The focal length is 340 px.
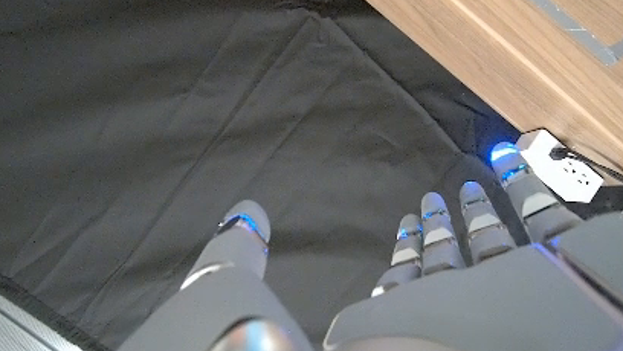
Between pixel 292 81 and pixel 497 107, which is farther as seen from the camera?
pixel 292 81

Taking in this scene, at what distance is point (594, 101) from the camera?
39.4 cm

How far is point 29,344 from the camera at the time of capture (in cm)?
151.7

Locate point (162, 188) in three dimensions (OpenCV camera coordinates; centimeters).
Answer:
(-28.3, 2.5, 72.2)

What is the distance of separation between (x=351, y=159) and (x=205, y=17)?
1.237ft

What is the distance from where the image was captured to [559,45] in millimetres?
369

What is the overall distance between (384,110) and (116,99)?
1.693 ft

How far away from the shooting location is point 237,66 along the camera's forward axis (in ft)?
2.310

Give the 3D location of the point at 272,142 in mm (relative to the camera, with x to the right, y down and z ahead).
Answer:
(-71, -59, 703)

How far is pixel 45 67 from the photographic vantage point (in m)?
0.734

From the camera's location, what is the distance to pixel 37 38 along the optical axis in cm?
73.4

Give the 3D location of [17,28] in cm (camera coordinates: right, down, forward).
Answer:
(-53.1, -24.8, 73.7)

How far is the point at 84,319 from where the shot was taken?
0.742 m

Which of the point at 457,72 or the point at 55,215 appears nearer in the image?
the point at 457,72

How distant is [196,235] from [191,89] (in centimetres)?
26.5

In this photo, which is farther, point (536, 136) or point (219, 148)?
point (219, 148)

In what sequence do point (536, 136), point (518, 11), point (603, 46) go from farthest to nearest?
point (536, 136) → point (518, 11) → point (603, 46)

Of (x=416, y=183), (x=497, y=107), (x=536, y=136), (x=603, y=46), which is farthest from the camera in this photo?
(x=416, y=183)

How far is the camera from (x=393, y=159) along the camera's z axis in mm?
685

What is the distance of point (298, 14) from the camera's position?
2.265 ft

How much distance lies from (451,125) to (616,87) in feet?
1.077

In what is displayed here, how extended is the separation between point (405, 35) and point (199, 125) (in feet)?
1.446

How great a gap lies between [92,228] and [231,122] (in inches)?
12.88
